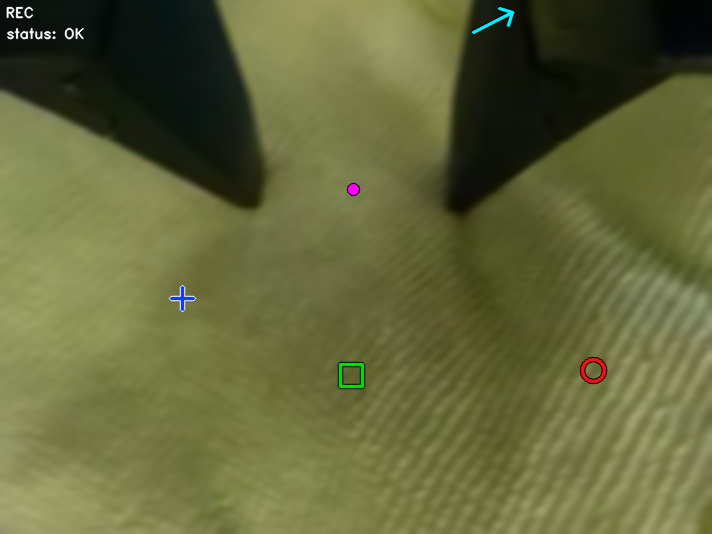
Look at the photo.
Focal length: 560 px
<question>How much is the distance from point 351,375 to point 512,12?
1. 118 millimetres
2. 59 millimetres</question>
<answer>2</answer>
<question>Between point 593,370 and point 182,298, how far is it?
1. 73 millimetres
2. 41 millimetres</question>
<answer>1</answer>
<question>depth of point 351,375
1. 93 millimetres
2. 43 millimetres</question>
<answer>1</answer>
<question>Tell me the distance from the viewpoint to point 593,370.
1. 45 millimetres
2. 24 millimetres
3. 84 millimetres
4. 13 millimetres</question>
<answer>3</answer>
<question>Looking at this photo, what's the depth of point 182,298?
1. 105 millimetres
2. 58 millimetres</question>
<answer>1</answer>
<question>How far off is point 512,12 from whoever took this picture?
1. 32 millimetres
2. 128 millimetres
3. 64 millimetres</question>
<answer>3</answer>
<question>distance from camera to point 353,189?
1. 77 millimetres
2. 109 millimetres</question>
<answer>2</answer>
